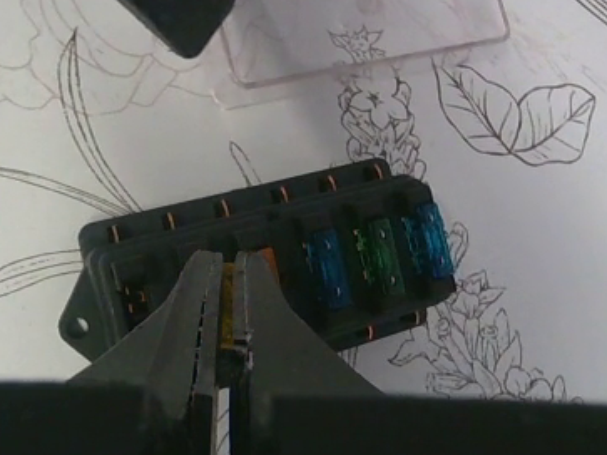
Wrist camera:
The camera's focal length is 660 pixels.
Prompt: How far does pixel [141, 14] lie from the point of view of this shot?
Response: Roughly 0.087m.

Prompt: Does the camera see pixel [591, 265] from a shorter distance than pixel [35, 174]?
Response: No.

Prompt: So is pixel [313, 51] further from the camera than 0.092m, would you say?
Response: Yes.

